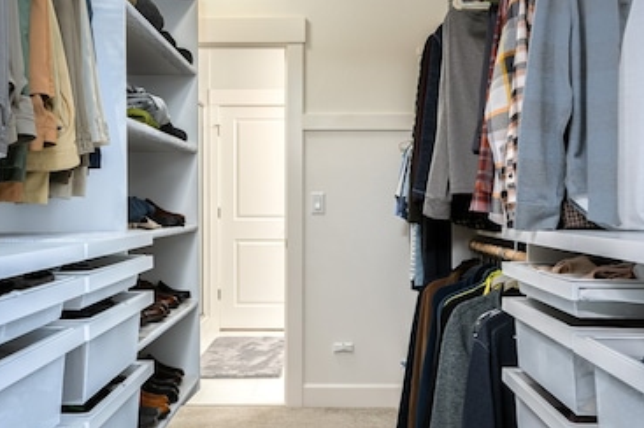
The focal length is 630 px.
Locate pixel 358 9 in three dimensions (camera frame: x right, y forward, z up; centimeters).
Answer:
(19, 322, 104)

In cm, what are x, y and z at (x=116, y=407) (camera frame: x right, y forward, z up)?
(-44, 135, -42)

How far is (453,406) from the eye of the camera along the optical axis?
188 centimetres

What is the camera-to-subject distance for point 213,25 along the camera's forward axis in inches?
124

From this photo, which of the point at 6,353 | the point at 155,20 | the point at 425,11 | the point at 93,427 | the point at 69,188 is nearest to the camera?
the point at 6,353

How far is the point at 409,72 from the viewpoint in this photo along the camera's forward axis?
322 centimetres

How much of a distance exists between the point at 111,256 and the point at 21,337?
0.58m

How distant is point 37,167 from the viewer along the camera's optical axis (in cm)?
131

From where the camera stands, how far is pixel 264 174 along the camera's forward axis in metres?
5.08

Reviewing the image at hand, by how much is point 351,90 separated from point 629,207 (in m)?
2.08

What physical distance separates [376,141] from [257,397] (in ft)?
4.95

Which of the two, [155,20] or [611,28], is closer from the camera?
[611,28]

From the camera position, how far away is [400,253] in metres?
3.24

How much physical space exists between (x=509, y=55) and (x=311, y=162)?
1.71 metres

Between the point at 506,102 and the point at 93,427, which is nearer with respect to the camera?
the point at 93,427

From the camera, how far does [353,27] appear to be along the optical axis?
3.23m

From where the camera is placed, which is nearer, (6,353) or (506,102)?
(6,353)

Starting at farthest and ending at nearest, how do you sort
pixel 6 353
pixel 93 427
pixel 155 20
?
pixel 155 20 > pixel 93 427 > pixel 6 353

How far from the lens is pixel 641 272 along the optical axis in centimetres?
125

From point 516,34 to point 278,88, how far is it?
3.63 metres

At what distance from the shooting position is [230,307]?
16.6ft

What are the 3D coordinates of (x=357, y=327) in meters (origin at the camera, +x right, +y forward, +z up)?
(0.18, 3.24, -0.59)

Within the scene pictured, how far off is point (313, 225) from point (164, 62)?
1.22m
